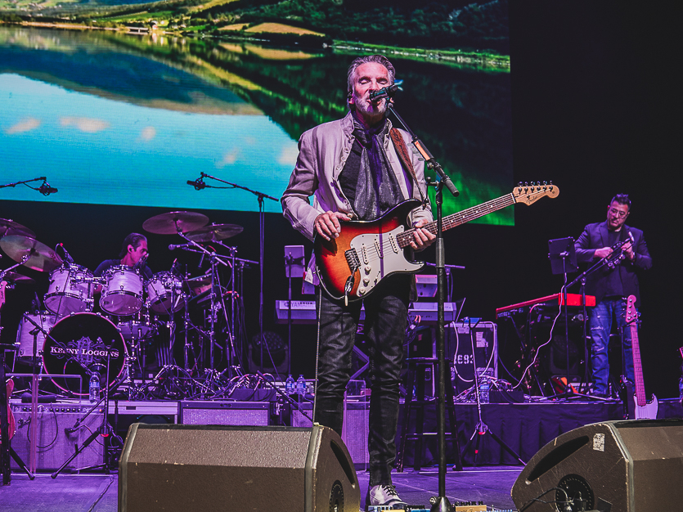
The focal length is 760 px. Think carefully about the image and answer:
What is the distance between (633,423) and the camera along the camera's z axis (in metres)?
2.62

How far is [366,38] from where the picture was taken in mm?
9162

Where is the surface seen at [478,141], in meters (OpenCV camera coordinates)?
(1.66, -1.38, 9.34)

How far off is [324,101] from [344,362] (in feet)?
20.4

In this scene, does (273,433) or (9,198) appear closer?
(273,433)

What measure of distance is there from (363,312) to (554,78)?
6981 mm

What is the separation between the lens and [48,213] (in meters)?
8.71

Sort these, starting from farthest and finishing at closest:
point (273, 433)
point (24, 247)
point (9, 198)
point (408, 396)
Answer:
point (9, 198) → point (24, 247) → point (408, 396) → point (273, 433)

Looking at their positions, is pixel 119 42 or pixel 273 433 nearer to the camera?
pixel 273 433

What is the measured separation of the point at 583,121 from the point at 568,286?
246 centimetres

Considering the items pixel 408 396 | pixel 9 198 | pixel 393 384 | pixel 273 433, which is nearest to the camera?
pixel 273 433

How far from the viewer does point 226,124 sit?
8695 mm

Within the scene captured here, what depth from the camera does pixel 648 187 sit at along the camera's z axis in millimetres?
9423

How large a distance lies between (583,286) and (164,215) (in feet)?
15.0

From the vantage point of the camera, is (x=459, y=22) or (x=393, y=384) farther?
(x=459, y=22)

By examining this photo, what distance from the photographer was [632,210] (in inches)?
378

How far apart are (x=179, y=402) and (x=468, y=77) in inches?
219

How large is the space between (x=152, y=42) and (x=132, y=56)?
11.9 inches

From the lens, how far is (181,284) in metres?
7.89

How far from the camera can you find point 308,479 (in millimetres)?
2142

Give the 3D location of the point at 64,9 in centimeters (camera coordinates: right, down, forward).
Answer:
(-310, -275, 855)

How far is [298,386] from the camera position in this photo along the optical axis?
270 inches

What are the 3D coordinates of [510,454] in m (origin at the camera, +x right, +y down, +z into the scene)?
(1.46, 1.72, 6.47)
